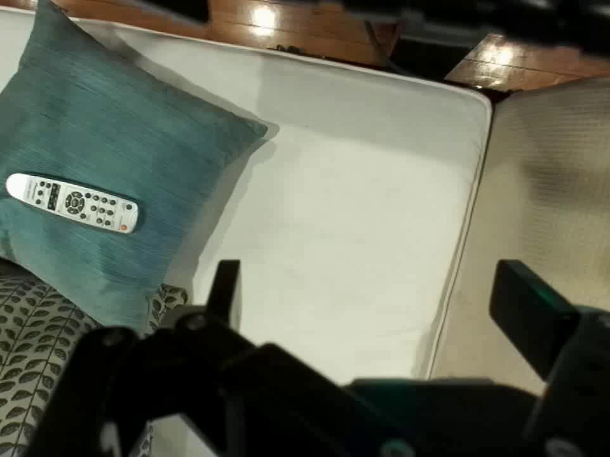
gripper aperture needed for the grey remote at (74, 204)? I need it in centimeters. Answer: Looks like 4.5 cm.
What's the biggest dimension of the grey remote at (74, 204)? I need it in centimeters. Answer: It's about 17.0 cm long.
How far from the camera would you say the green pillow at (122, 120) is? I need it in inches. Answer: It's 24.3 in away.
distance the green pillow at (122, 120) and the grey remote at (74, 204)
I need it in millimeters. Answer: They're about 125 mm apart.
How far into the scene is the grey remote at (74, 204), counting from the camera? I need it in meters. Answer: Its depth is about 0.600 m.
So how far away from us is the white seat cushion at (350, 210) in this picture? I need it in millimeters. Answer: Maybe 716 mm.
